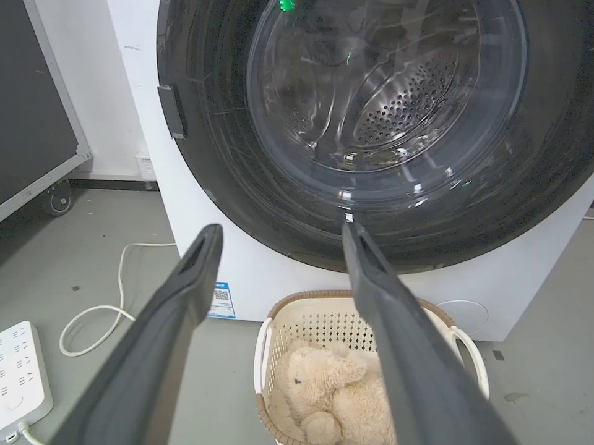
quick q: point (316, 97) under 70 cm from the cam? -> Yes.
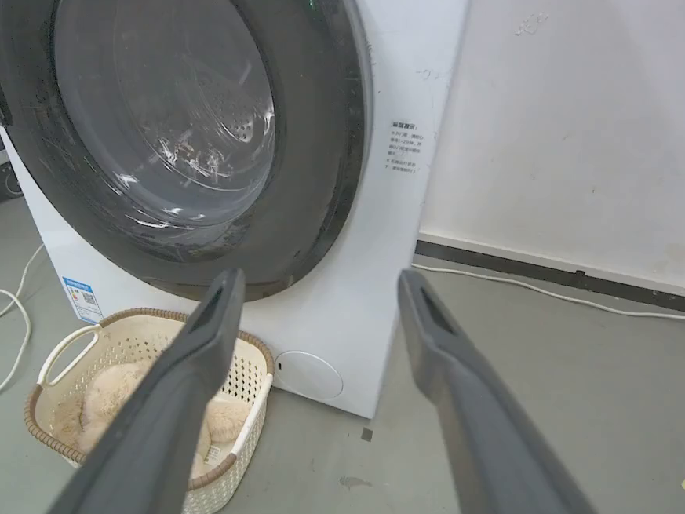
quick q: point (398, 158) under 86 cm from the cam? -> Yes.
